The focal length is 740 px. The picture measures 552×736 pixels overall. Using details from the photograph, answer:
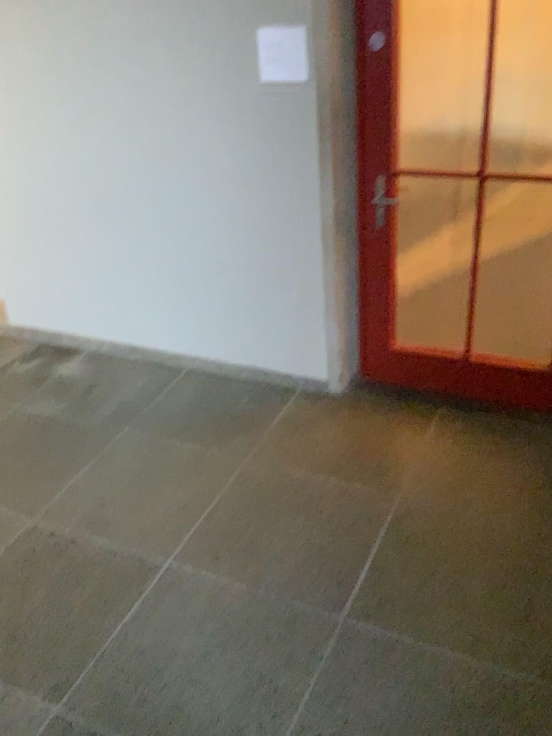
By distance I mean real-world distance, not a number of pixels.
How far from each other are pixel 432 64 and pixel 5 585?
8.74 feet

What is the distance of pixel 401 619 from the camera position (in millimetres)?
2542

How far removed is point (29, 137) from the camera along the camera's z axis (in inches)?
151

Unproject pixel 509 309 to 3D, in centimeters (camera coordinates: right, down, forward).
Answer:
(107, -27, 339)

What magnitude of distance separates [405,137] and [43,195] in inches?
78.7

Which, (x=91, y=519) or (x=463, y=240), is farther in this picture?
(x=463, y=240)

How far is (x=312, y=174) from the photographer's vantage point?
10.7 feet

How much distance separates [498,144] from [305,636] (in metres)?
2.06

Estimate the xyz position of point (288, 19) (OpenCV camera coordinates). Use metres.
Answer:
(0.05, -1.39, 2.95)

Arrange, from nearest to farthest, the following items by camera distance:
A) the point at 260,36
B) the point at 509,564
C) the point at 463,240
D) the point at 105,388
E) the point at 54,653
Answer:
1. the point at 54,653
2. the point at 509,564
3. the point at 260,36
4. the point at 463,240
5. the point at 105,388

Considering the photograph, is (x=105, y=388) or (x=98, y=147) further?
(x=105, y=388)

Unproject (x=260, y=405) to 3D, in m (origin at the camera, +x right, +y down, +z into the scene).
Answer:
(-0.08, 0.19, 3.71)

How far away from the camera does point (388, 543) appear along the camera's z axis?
9.34 feet

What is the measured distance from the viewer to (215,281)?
3.79 m

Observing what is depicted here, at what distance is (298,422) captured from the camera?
356cm

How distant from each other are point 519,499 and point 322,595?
94 centimetres

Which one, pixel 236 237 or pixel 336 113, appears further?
pixel 236 237

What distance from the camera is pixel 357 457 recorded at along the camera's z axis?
10.9 feet

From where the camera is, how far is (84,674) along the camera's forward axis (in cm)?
243

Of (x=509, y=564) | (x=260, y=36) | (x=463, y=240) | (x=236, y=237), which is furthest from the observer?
(x=236, y=237)

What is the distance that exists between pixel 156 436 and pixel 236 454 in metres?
0.43

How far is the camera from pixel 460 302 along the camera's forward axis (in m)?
3.49

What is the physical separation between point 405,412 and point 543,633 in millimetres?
1346
